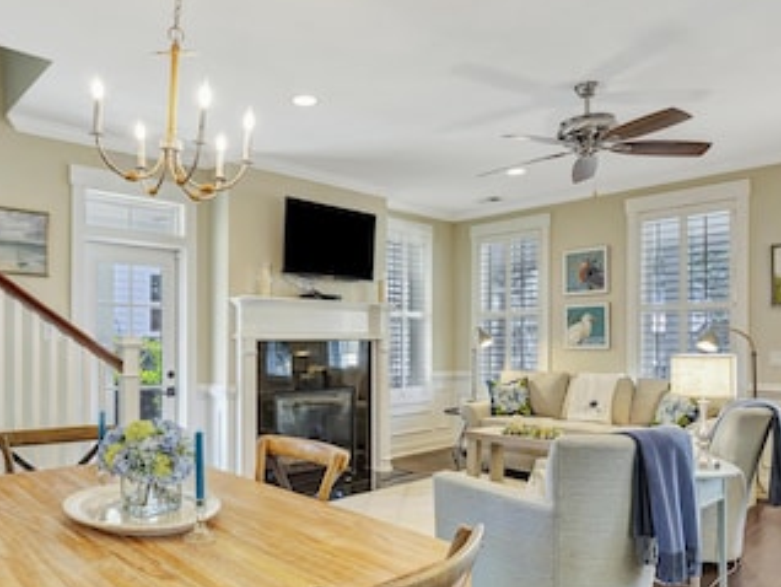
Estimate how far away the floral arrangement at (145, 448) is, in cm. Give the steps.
Edge pixels: (97, 454), (193, 454)
Physical span ≈ 25.2 cm
Span in the image = 193 - 97 = 96 px
Focal length ≈ 620 px
Distance = focal length × physical span / span in the image = 620 × 25.2 / 96 = 162.8 cm
